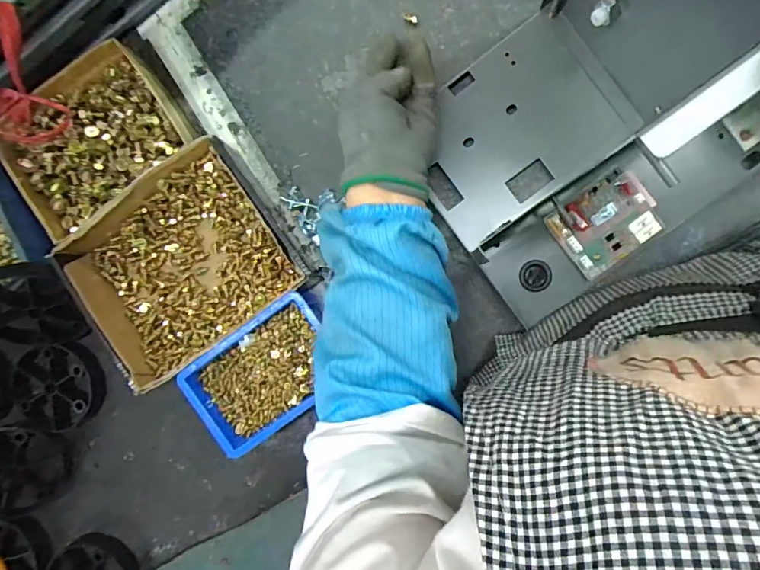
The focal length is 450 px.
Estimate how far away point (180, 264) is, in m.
0.41
